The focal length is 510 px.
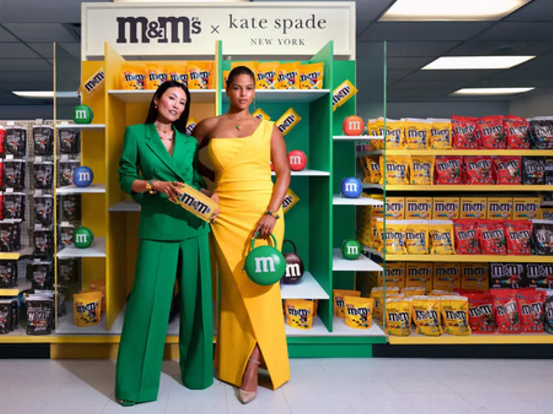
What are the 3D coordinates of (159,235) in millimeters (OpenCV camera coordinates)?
(-643, 155, 2768)

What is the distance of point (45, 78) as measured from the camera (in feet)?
28.4

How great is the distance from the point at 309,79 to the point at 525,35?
399 centimetres

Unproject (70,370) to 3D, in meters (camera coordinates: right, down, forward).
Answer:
(-1.37, 1.09, 3.33)

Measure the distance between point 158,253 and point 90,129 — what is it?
4.60ft

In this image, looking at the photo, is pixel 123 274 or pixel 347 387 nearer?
pixel 347 387

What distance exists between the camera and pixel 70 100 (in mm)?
3645

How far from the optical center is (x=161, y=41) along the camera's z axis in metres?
3.90

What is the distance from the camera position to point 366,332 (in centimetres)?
367

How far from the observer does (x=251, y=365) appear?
2955 mm

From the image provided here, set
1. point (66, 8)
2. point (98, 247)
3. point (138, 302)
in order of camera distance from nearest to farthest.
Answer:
point (138, 302), point (98, 247), point (66, 8)

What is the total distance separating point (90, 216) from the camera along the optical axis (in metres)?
3.98

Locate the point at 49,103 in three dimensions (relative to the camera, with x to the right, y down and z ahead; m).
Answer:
(-5.54, -2.52, 12.15)

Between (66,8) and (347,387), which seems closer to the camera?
(347,387)

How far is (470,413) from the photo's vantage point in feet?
9.34

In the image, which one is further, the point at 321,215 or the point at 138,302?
the point at 321,215

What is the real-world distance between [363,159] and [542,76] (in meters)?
6.42

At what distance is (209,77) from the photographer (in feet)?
11.8

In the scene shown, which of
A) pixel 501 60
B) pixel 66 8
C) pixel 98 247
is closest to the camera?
pixel 98 247

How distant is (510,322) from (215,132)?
259cm

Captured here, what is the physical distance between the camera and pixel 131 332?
2.78 meters

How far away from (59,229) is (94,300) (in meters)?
0.56

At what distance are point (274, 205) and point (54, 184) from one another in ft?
5.13
